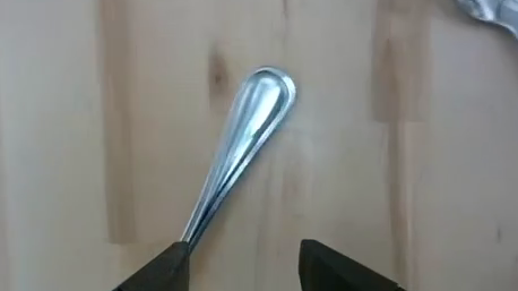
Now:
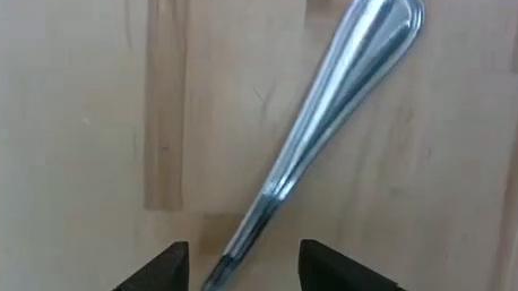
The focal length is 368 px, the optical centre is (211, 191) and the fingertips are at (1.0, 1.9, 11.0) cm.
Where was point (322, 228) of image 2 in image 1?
[244, 253]
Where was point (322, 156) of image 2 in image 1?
[232, 197]
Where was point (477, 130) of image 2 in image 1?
[356, 166]
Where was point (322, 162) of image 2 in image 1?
[233, 202]
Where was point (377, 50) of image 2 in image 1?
[265, 115]
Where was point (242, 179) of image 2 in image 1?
[178, 218]
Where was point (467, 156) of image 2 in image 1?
[352, 186]
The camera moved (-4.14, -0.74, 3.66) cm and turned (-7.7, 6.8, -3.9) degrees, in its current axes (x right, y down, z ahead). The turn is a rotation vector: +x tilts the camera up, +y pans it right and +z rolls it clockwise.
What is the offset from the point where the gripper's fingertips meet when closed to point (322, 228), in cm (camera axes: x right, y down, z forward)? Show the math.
Same point in image 1: (244, 253)
Lens distortion: small
With the camera's turn undone = (244, 253) rotated by (7.7, -6.8, 3.9) degrees = (198, 203)
Disparity in x = 198 − 322 = -124 px
Pixels from centre = 198 − 211 = -13 px
Depth = (focal length × move right − pixels from centre × move ahead) / disparity = (368 × (-4.14) − (-13) × 3.66) / (-124) = (-1523.52 − (-47.58)) / (-124) = -1475.94 / (-124) = 11.9 cm
Right of the camera = (x − centre x) × depth / focal length = (322 − 211) × 11.9 / 368 = 3.6 cm
Down from the camera = (y − centre y) × depth / focal length = (228 − 191) × 11.9 / 368 = 1.2 cm
Offset = (right, down, depth) − fingertips = (3.6, 1.2, 11.9) − (1.0, 1.9, 11.0) = (2.6, -0.7, 0.9) cm
Between the fingers? maybe
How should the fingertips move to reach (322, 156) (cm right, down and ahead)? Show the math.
Same point in image 1: (232, 197)
Lens distortion: small
With the camera's turn undone = (232, 197) rotated by (7.7, -6.8, 3.9) degrees = (189, 147)
Disparity in x = 189 − 322 = -133 px
Pixels from centre = 189 − 211 = -22 px
Depth = (focal length × move right − pixels from centre × move ahead) / disparity = (368 × (-4.14) − (-22) × 3.66) / (-133) = (-1523.52 − (-80.52)) / (-133) = -1443 / (-133) = 10.8 cm
Right of the camera = (x − centre x) × depth / focal length = (322 − 211) × 10.8 / 368 = 3.3 cm
Down from the camera = (y − centre y) × depth / focal length = (156 − 191) × 10.8 / 368 = -1.0 cm
Offset = (right, down, depth) − fingertips = (3.3, -1.0, 10.8) − (1.0, 1.9, 11.0) = (2.3, -2.9, -0.2) cm
Between the fingers? no
